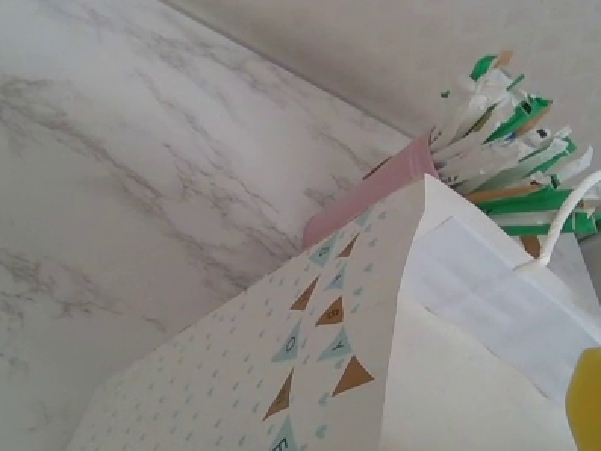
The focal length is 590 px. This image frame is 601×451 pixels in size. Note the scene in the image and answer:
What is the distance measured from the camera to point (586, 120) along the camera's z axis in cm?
80.6

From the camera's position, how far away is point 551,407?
0.281 m

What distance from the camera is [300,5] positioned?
0.635 m

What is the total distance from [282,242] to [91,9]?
27.8cm

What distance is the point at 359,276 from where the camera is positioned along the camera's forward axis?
0.599 feet

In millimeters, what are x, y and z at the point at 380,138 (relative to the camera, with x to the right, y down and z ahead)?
(99, -108, 734)

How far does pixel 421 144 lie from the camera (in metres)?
0.468

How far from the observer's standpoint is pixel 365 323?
163mm

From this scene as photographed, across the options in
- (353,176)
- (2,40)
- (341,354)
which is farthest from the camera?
(353,176)

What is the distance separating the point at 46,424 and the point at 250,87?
0.393m

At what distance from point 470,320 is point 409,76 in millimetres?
531

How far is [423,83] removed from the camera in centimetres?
74.1

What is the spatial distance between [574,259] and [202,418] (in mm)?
842

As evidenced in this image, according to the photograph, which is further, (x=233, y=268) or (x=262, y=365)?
(x=233, y=268)

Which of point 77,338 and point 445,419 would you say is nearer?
point 445,419

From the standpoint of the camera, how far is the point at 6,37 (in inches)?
17.64

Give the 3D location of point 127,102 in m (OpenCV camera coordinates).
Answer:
(-0.149, -0.107, 0.498)

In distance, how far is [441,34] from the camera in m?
0.674

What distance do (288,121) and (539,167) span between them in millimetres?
280

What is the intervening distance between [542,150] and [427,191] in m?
0.260

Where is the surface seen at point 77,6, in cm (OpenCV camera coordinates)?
(-20.2, -19.8, 51.3)

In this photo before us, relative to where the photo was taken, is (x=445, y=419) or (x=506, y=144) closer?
(x=445, y=419)

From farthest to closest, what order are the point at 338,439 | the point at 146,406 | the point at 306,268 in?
1. the point at 146,406
2. the point at 306,268
3. the point at 338,439
